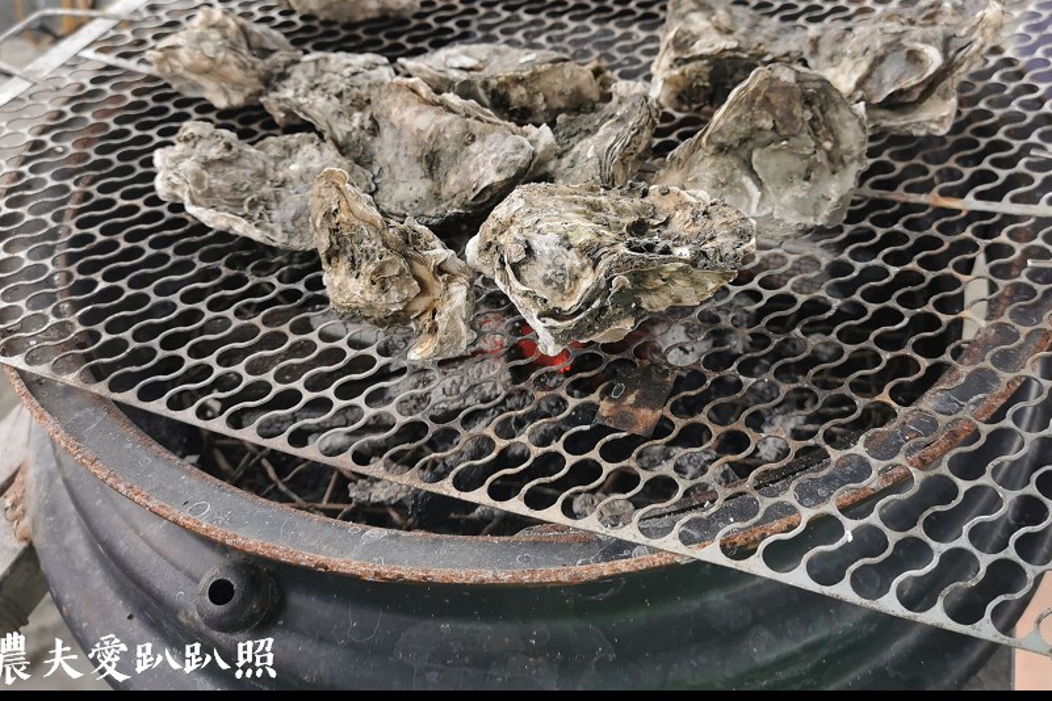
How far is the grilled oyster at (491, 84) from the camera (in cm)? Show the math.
Endpoints: (396, 65), (609, 95)
Physical size ≈ 11.6 cm
Size in pixels = √((609 - 396)² + (95 - 65)²) = 215 px
Focal length ≈ 1040 px
Depth = focal length · physical size / size in pixels = 1040 · 11.6 / 215 = 56.1 cm
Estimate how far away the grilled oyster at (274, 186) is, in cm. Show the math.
Endpoints: (178, 131), (369, 189)
Physical size ≈ 10.2 cm
Size in pixels = √((369 - 178)² + (189 - 131)²) = 200 px
Depth = focal length · physical size / size in pixels = 1040 · 10.2 / 200 = 53.0 cm
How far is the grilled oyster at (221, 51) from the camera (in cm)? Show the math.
Endpoints: (185, 22), (263, 95)
Physical size ≈ 6.0 cm
Size in pixels = √((263 - 185)² + (95 - 22)²) = 107 px
Depth = focal length · physical size / size in pixels = 1040 · 6.0 / 107 = 58.3 cm
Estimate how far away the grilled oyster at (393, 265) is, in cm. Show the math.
Endpoints: (309, 220), (473, 334)
Physical size ≈ 8.9 cm
Size in pixels = √((473 - 309)² + (334 - 220)²) = 200 px
Depth = focal length · physical size / size in pixels = 1040 · 8.9 / 200 = 46.3 cm
